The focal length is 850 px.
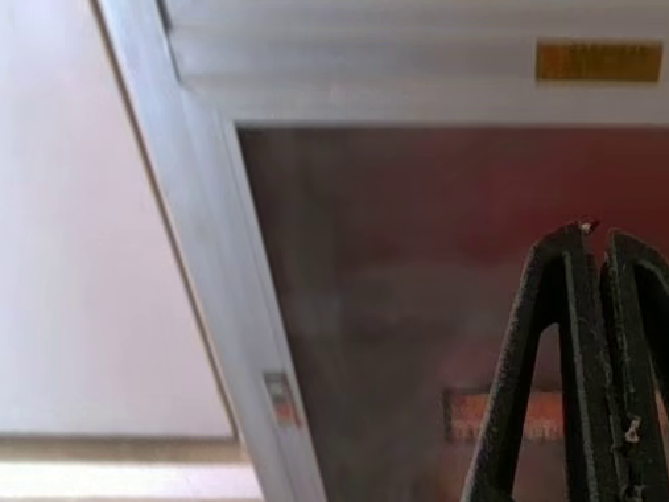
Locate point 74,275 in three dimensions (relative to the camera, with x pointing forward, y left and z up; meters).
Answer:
(1.129, 0.304, -0.031)

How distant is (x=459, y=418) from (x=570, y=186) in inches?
12.05

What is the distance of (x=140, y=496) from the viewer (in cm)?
135.7

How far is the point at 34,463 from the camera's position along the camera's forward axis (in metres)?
1.345

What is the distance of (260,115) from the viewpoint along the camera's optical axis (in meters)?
0.687

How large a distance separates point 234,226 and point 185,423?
60.6 cm

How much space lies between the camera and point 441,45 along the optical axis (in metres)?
0.624

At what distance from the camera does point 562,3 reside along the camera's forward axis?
586 millimetres

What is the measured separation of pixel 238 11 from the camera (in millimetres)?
640

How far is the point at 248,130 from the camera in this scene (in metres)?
0.699

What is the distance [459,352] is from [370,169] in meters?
0.216

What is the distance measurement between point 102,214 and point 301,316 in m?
0.351

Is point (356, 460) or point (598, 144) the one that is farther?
point (356, 460)

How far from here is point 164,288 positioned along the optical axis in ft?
3.681

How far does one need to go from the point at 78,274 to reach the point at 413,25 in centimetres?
65.0

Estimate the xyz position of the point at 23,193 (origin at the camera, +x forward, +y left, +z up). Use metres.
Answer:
(1.062, 0.338, 0.063)

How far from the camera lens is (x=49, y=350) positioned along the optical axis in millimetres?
1227

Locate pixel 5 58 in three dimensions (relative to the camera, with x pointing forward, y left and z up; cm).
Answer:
(95.1, 31.7, 19.1)

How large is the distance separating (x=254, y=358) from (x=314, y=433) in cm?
12.3

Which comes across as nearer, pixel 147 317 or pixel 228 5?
pixel 228 5

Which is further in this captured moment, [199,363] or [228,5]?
[199,363]
